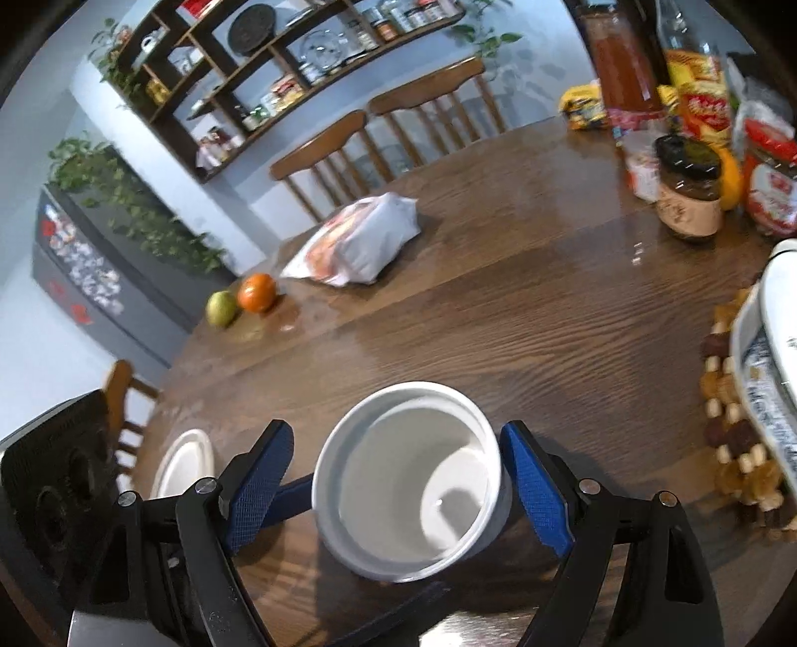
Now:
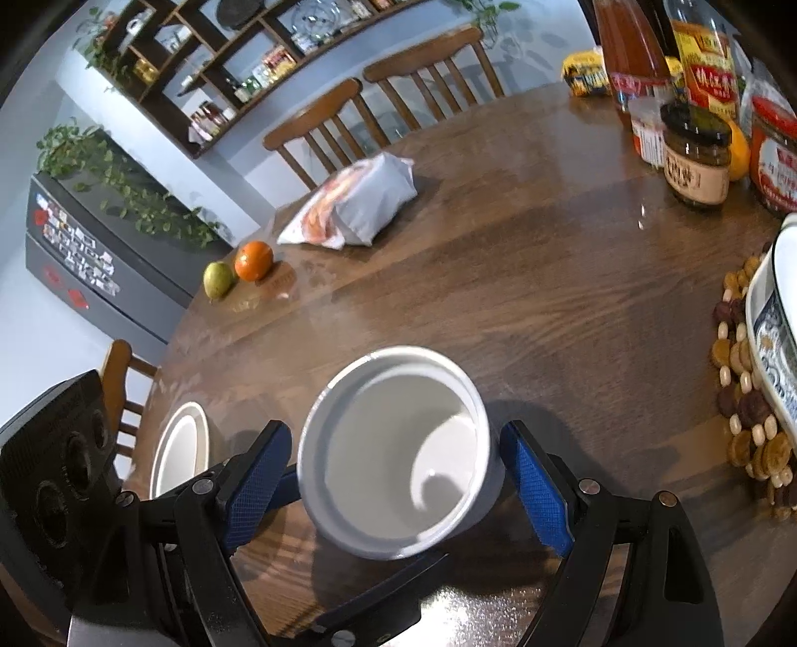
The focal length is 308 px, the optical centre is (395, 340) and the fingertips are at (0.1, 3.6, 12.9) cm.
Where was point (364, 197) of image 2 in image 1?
[367, 237]
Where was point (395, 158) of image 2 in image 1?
[397, 197]
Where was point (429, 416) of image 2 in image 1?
[438, 448]
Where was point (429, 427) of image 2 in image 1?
[439, 459]
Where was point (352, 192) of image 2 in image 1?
[355, 231]
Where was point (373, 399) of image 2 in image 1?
[386, 432]
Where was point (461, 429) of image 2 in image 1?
[470, 460]
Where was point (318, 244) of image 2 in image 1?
[321, 280]
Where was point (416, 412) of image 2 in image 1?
[426, 445]
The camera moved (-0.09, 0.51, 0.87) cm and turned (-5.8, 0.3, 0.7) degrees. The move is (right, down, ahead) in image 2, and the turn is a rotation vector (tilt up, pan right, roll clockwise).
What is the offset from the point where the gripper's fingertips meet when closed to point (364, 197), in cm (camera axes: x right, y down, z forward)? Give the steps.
In image 1: (367, 237)
Lens distortion: small
With the camera's turn undone = (367, 237) rotated by (5.8, -0.3, -0.7) degrees = (363, 201)
Shift in y = 201 - 197 = 4 px, too small to triangulate
Estimated depth ≈ 26.1 cm
Right of the camera ≈ -2.9 cm
Down from the camera ≈ -13.2 cm
From the fingertips = (right, down, depth) - fingertips = (-2.9, -13.2, 26.1) - (0.1, 3.6, 12.9) = (-3.0, -16.8, 13.2) cm
Would the fingertips close on that exact spot? no
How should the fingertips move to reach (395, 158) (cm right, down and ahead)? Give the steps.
In image 1: (397, 197)
Lens distortion: too large to triangulate
Estimated depth ≈ 26.4 cm
Right of the camera ≈ 0.0 cm
Down from the camera ≈ -17.9 cm
From the fingertips = (right, down, depth) - fingertips = (0.0, -17.9, 26.4) - (0.1, 3.6, 12.9) = (-0.1, -21.5, 13.5) cm
Would the fingertips close on that exact spot? no
